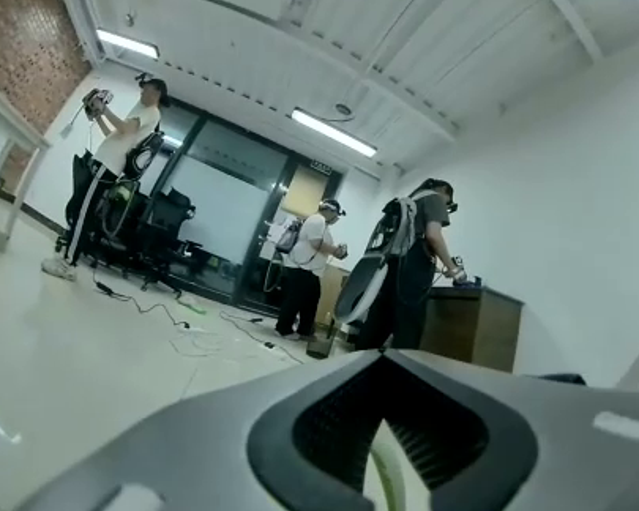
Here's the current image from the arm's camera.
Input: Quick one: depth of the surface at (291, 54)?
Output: The surface at (291, 54) has a depth from the camera of 2.328 m.
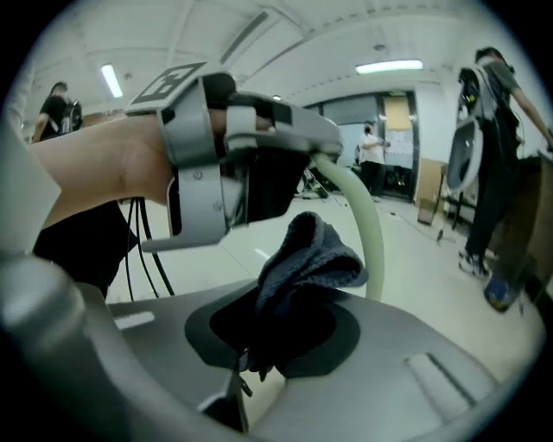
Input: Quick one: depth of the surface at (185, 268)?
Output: The surface at (185, 268) has a depth from the camera of 0.493 m.
